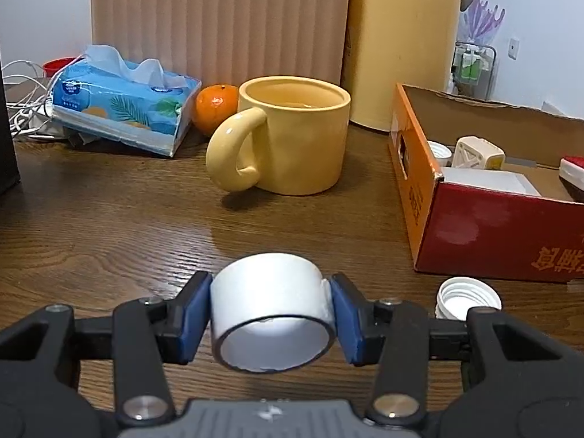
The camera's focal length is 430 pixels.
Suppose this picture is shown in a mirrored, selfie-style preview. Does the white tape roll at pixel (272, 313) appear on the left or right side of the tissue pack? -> left
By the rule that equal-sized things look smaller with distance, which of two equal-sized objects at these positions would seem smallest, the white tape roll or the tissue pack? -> the tissue pack
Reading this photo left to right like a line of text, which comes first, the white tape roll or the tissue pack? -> the tissue pack
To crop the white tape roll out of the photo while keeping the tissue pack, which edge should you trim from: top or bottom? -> bottom
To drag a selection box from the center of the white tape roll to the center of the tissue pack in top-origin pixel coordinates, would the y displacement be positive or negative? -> negative
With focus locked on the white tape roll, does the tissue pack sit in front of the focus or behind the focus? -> behind the focus
